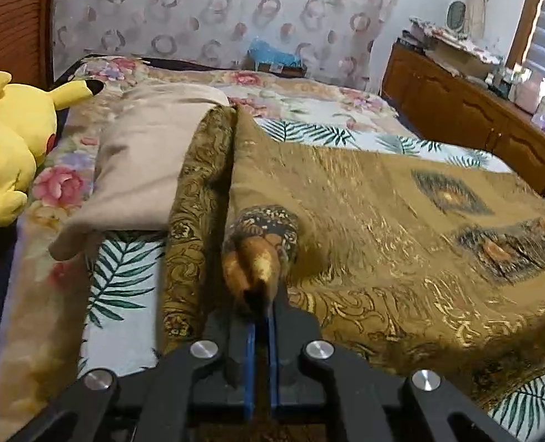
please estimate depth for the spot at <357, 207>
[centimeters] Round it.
33 cm.
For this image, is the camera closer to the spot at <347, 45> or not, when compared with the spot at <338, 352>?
No.
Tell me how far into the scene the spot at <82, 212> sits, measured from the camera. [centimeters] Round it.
24 cm.
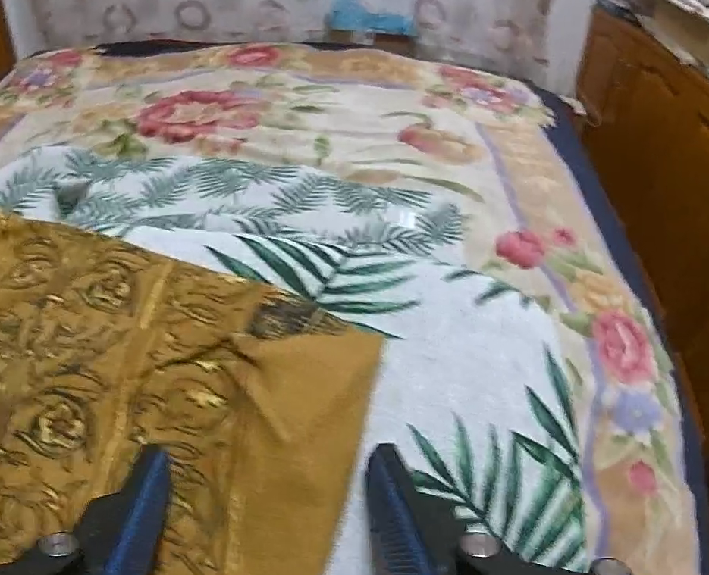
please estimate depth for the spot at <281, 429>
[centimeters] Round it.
12 cm.
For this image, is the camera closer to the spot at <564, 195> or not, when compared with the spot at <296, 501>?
No.
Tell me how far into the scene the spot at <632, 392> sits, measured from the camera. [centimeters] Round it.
48 cm.
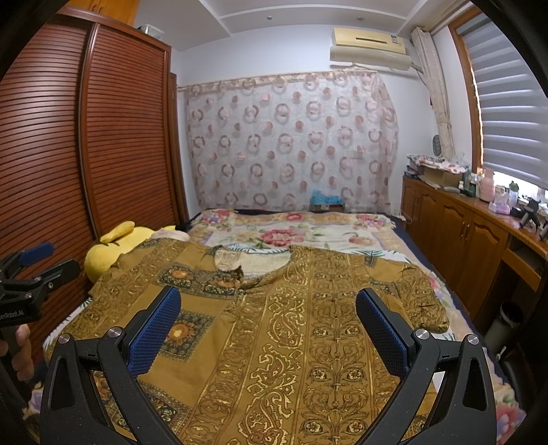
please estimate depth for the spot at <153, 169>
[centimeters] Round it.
113 cm.
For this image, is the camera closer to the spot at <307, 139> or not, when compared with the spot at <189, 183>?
Yes.
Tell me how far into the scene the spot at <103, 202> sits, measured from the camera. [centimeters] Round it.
76 cm.
